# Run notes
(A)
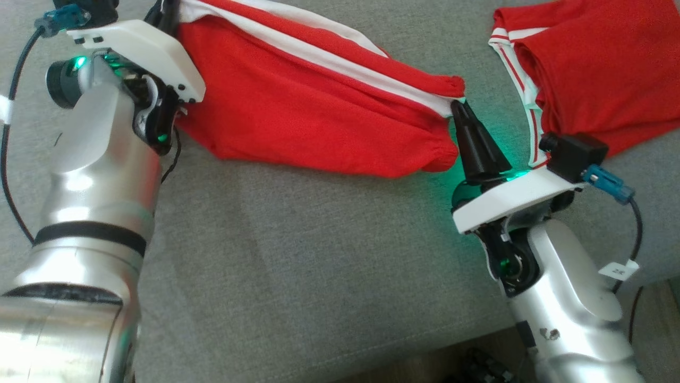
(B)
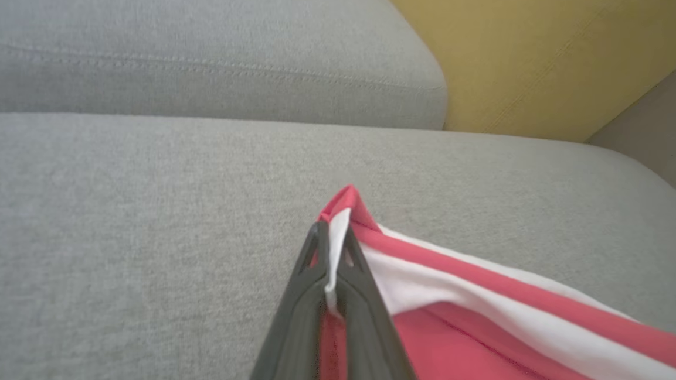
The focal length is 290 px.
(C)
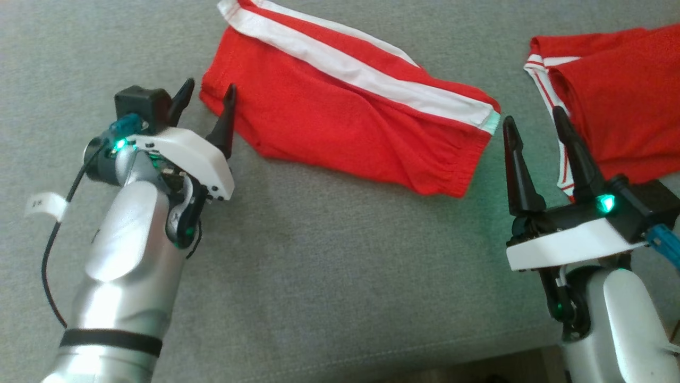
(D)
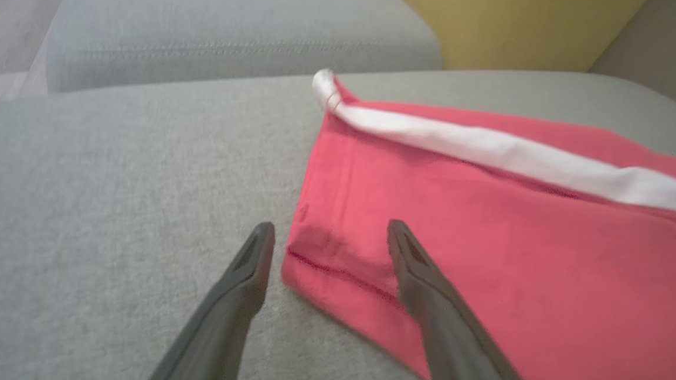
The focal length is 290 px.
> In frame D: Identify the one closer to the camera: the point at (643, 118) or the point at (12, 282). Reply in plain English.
Depth-wise, of the point at (643, 118) and the point at (12, 282), the nearer is the point at (12, 282).
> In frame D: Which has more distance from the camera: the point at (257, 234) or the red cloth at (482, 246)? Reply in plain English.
Between the red cloth at (482, 246) and the point at (257, 234), the one lying at greater depth is the red cloth at (482, 246).
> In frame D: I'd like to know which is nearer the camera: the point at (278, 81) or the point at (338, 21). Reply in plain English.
Weighing the point at (278, 81) against the point at (338, 21) for camera distance, the nearer is the point at (278, 81).
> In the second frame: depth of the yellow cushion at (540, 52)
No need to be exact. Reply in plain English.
From where the picture was taken, the yellow cushion at (540, 52) is about 15 inches away.
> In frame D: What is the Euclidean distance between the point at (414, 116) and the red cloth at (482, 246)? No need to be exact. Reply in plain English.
The distance separating the point at (414, 116) and the red cloth at (482, 246) is roughly 3 inches.
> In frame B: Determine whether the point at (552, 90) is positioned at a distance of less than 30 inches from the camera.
Yep
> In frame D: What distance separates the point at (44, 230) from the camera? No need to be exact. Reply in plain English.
The point at (44, 230) is at a depth of 4 inches.
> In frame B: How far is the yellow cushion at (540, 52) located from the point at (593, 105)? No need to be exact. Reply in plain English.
The distance separating the yellow cushion at (540, 52) and the point at (593, 105) is roughly 6 inches.
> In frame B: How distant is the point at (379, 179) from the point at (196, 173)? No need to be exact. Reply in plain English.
The vector from the point at (196, 173) to the point at (379, 179) has a length of 4 inches.
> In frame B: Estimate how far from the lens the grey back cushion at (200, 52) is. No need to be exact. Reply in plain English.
In camera coordinates, the grey back cushion at (200, 52) has a depth of 11 inches.
